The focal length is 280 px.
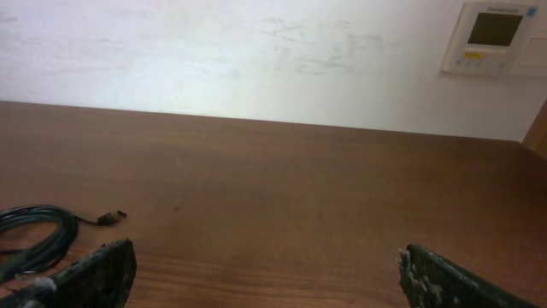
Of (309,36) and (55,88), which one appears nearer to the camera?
(309,36)

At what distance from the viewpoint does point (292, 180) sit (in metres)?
0.431

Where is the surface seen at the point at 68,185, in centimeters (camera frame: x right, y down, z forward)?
(-28.0, 4.4, 38.0)

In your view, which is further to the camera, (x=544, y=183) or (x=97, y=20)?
(x=97, y=20)

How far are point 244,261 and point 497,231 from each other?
1.089ft

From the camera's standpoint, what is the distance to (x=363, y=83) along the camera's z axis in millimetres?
577

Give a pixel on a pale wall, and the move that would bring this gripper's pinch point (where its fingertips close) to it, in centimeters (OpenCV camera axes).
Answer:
(255, 51), offset (-3.0, -23.8, 45.9)

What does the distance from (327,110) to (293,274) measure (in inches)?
15.98

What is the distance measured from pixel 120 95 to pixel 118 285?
2.048 ft

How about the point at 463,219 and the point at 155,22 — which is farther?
the point at 155,22

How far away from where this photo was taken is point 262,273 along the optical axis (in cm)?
28.2

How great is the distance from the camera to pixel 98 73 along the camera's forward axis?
588 millimetres

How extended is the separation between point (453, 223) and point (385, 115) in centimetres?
30.1

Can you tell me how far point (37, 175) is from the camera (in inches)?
15.53

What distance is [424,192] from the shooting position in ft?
1.407

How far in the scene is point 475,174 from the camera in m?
0.489

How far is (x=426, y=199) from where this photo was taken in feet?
1.349

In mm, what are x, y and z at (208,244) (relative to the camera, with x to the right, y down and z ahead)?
(-70, 101, 309)
